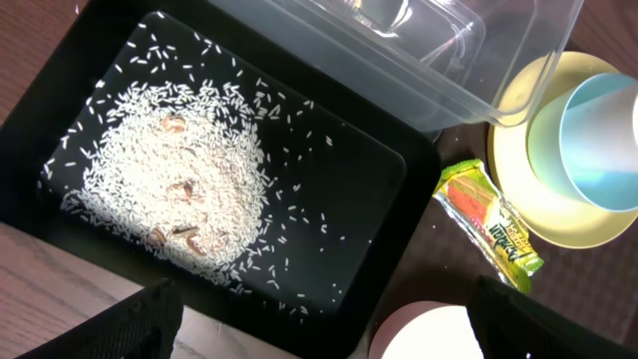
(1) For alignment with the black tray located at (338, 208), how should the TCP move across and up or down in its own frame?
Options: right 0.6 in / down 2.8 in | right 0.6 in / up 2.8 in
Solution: right 0.6 in / down 2.8 in
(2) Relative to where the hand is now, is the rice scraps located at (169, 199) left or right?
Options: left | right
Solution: left
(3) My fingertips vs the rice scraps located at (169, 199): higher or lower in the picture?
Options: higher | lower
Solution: lower
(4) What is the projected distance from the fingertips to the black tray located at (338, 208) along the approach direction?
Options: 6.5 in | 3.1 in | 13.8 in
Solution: 6.5 in
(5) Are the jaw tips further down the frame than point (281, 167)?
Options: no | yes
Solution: yes
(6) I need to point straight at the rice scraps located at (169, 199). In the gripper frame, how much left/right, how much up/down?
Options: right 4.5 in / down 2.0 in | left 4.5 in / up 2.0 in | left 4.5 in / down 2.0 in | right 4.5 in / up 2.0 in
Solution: left 4.5 in / down 2.0 in
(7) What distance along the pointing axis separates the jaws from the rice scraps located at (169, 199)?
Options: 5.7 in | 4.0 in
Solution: 5.7 in
